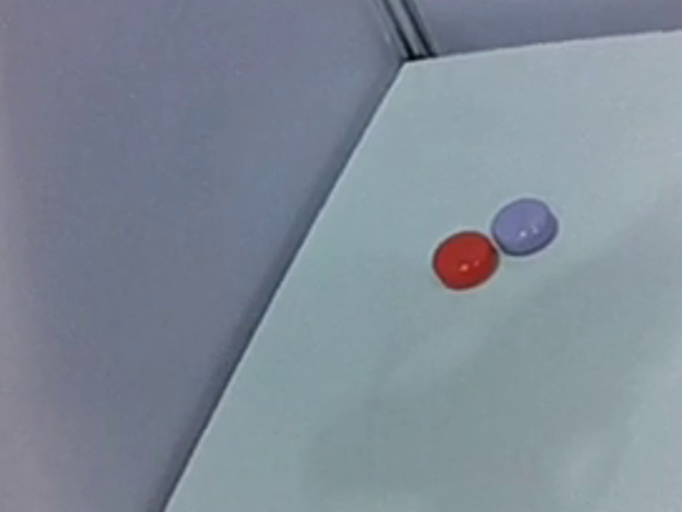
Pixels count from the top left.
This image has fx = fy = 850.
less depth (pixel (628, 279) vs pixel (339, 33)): pixel (628, 279)
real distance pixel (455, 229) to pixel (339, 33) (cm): 28.5
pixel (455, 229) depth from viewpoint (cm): 70.2
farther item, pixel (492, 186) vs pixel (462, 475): pixel (492, 186)
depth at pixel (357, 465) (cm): 57.5
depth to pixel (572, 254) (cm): 62.2
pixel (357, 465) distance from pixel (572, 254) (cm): 22.3
